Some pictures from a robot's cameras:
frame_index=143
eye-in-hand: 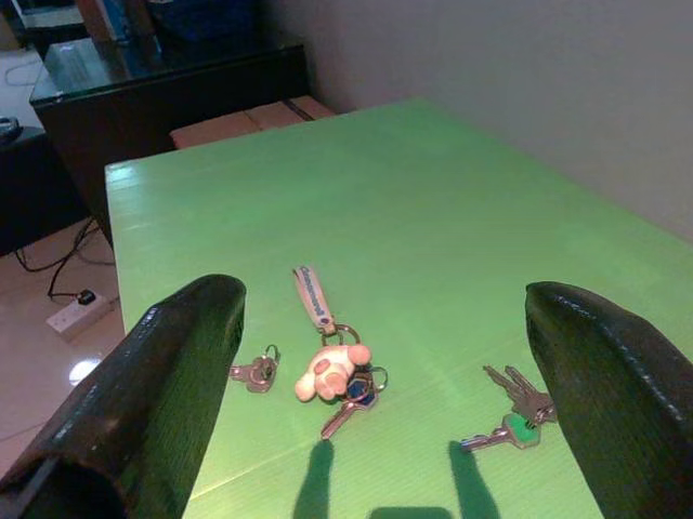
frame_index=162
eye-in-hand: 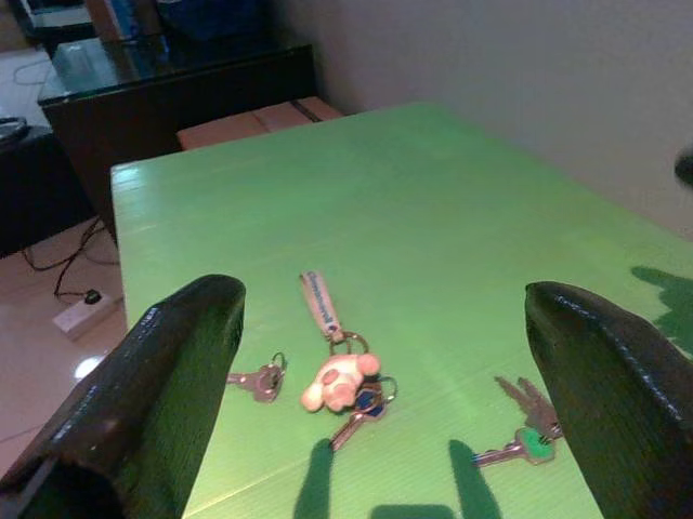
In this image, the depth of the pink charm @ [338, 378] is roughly 269 mm.
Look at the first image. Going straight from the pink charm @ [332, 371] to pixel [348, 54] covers 699 mm.
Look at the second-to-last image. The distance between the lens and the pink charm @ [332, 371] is 274 mm.
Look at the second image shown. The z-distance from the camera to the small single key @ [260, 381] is 294 mm.
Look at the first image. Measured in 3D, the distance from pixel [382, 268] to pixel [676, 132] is 277 mm.
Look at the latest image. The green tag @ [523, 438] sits 261 mm from the camera.
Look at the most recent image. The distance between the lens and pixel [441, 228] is 420 mm.
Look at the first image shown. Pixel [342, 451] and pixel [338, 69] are 769 mm apart.
